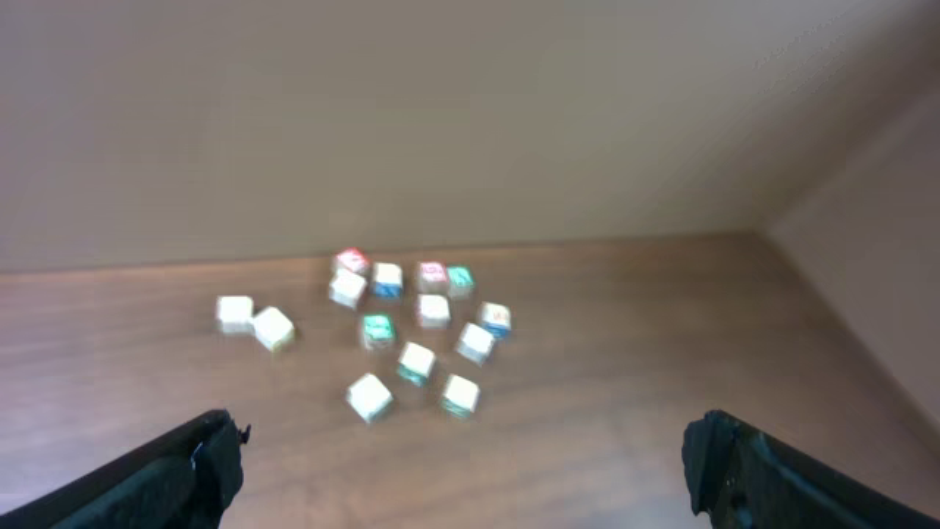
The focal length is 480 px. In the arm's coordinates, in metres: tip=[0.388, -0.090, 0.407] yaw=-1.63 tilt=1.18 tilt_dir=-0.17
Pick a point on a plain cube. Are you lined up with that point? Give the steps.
Plain cube: at (367, 394)
Spot straight below the gripper: below the picture
Offset right in the picture ≈ -0.005 m
Offset up in the picture ≈ 0.186 m
Picture right, in the arm's axes = (cos(yaw), sin(yaw)) = (cos(-1.63), sin(-1.63)) = (-0.059, -0.998)
Picture up, in the arm's axes = (-sin(yaw), cos(yaw)) = (0.998, -0.059)
Move = offset right × picture right + offset up × picture up = -0.005 × (-0.059, -0.998) + 0.186 × (0.998, -0.059) = (0.186, -0.006) m
Target = tip + move = (0.388, -0.090) + (0.186, -0.006) = (0.574, -0.096) m
Distance to move = √(0.186² + (-0.006)²) = 0.186 m
Lined up (within 0.02 m)? 0.186 ≥ 0.02, so no
